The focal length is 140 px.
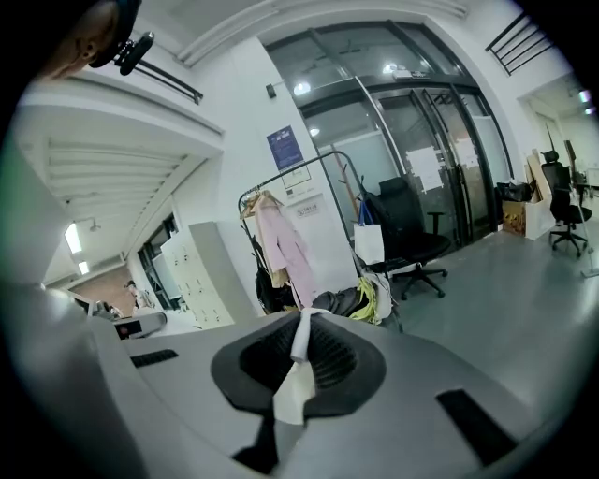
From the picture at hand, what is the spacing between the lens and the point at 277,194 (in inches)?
60.24

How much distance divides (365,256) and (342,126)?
70.07 inches

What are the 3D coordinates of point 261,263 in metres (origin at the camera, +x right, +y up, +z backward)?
(-0.401, -0.213, -1.317)

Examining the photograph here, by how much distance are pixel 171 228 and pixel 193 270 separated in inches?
60.22

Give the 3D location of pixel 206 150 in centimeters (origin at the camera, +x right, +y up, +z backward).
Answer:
(-120.0, 112.8, -136.6)

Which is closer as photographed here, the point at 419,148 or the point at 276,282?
the point at 276,282

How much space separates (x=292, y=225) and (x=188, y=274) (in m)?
1.535

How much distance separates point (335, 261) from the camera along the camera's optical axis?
160.0 centimetres

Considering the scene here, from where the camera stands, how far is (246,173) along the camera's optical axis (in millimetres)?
1557

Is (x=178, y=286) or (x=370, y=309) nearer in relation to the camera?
(x=370, y=309)

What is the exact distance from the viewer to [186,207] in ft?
6.158

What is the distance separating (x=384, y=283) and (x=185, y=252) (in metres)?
2.165

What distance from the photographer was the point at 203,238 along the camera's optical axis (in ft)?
5.043

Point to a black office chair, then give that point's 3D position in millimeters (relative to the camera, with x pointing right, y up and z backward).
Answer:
(406, 239), at (1170, 14, -1395)

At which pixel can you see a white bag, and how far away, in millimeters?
(370, 245), 942 millimeters

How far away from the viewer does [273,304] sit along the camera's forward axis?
4.177ft

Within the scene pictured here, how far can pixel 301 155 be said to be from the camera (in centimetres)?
138.1

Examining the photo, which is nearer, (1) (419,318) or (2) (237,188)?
(1) (419,318)

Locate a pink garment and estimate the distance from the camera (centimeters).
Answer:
[284,251], 109.1 centimeters

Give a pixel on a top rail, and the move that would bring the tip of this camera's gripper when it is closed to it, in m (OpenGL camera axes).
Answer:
(304, 164), offset (0.017, 0.660, -0.923)

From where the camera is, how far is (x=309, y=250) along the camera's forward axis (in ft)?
5.377
